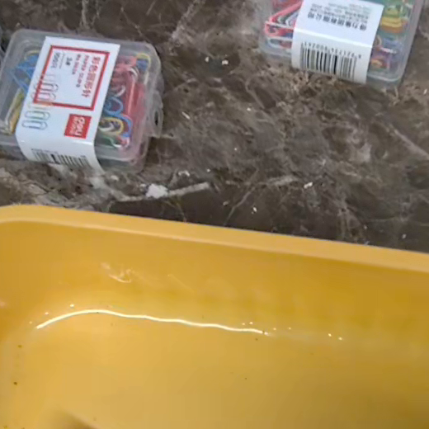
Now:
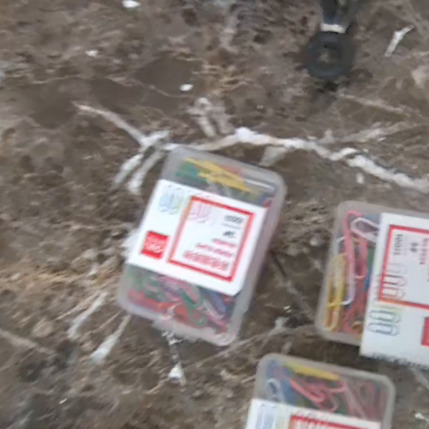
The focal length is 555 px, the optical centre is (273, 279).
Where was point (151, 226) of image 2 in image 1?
out of view
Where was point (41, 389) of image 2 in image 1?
[428, 199]
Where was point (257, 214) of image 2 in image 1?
out of view
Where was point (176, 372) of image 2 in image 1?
out of view
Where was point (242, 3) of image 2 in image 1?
out of view
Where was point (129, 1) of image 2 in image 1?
out of view
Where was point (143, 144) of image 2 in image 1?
out of view
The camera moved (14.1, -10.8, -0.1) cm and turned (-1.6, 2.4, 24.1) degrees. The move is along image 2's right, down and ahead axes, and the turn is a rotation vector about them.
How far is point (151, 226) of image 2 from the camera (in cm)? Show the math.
Same point in image 1: out of view, so can't triangulate
Depth by eye ≈ 22.8 cm
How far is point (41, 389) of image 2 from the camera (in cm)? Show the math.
Same point in image 1: (428, 199)
Lens distortion: small, but non-square pixels can throw off triangulation
Depth by eye ≈ 24.5 cm
